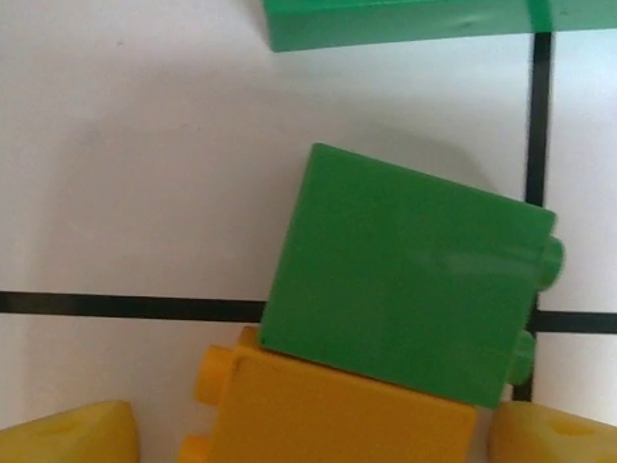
Next, the distance between the point at column 580, row 253 and the desk at column 109, row 180.
Options: 0.040 m | 0.084 m

0.084 m

Estimate the true distance between the orange brick at column 334, row 451 and the point at column 608, row 95.
Options: 0.076 m | 0.133 m | 0.231 m

0.076 m

Estimate the distance from the camera to the orange brick at column 334, row 451.
Options: 0.222 m | 0.079 m | 0.132 m

0.079 m

What's the range from the camera to the point at column 163, row 378?
Options: 0.093 m | 0.154 m

0.093 m

